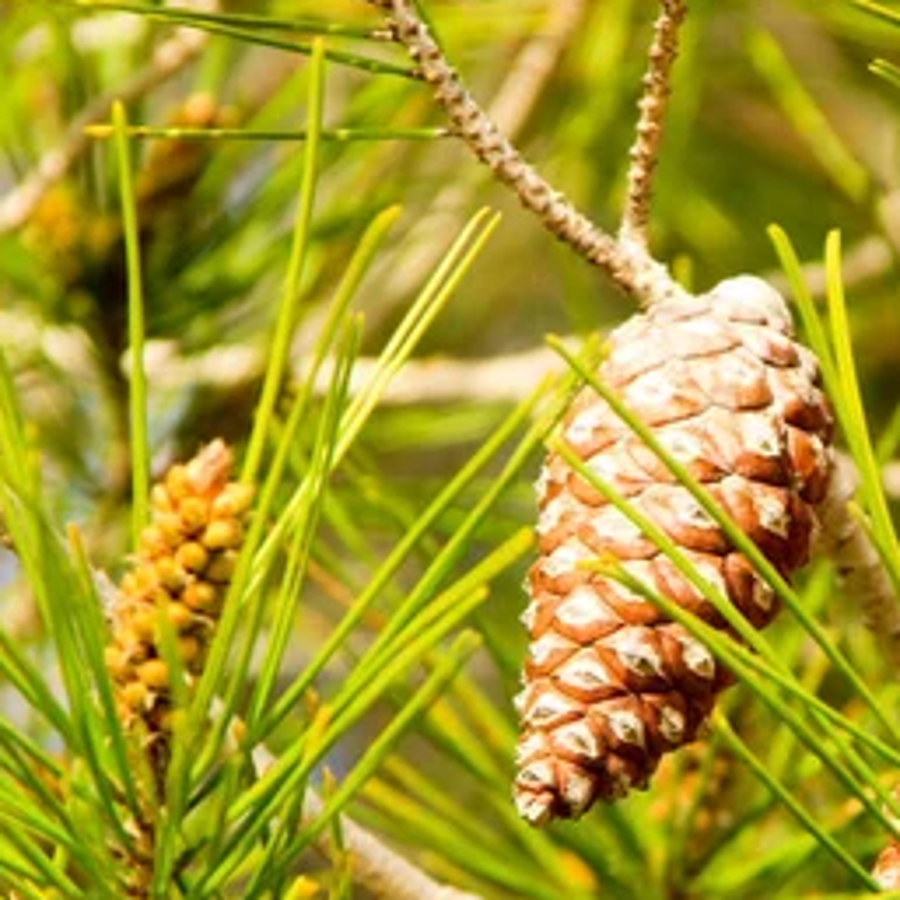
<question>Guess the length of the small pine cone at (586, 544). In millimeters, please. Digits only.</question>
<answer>81</answer>
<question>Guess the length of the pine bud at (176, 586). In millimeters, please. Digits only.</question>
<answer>40</answer>
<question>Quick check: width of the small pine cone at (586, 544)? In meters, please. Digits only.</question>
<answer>0.037</answer>
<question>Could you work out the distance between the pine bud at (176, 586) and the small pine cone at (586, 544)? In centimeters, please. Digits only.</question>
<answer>6.1</answer>
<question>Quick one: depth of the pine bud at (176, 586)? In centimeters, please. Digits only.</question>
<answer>46.8</answer>
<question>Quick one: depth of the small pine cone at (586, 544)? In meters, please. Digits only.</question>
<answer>0.501</answer>
